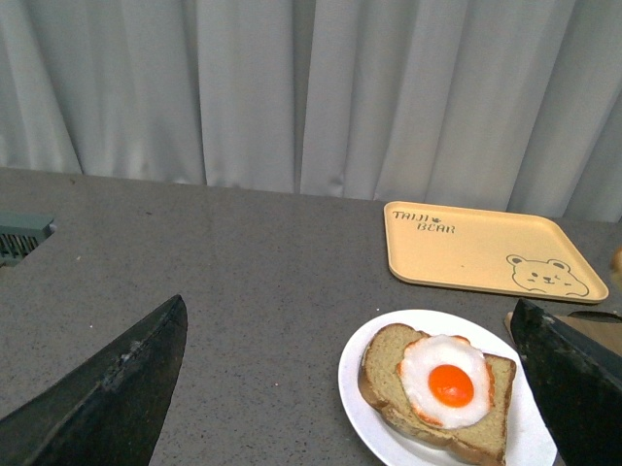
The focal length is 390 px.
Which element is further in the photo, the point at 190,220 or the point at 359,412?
the point at 190,220

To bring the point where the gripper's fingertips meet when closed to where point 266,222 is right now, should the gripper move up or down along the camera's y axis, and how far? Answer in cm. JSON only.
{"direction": "up", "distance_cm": 4.6}

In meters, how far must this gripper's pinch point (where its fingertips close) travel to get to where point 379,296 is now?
0.44

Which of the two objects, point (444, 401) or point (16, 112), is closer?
point (444, 401)

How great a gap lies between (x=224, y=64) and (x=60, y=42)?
285 mm

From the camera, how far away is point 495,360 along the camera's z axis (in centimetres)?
36.4

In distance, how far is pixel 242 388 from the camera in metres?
0.39

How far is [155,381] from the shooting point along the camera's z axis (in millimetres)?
81

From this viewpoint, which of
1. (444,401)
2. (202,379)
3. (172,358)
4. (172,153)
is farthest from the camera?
(172,153)

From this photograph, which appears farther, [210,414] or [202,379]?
[202,379]

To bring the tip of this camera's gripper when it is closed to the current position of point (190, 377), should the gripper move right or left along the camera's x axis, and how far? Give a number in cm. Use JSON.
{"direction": "left", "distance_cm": 13.4}

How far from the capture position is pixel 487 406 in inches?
13.25

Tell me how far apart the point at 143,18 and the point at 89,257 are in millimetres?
380

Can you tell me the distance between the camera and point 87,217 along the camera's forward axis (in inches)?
25.66

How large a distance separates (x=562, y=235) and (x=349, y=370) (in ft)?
1.68

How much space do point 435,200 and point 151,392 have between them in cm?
72.6

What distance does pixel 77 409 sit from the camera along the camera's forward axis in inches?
2.42

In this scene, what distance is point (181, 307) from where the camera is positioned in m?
0.09

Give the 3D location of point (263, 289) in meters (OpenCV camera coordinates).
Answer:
(-0.063, 0.069, 0.523)

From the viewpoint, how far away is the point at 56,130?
0.73 metres

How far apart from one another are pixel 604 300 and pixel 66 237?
81.1cm

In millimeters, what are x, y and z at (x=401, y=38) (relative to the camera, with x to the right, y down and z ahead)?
(141, -311, 597)

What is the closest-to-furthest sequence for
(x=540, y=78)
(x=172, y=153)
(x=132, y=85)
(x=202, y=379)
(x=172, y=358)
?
(x=172, y=358) < (x=202, y=379) < (x=540, y=78) < (x=132, y=85) < (x=172, y=153)

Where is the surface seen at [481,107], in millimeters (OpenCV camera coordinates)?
(284, -218, 640)

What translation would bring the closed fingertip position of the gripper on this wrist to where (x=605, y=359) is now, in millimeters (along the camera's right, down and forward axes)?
(46, 5, -28)

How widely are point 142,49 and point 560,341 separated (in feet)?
2.36

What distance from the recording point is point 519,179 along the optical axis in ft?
2.39
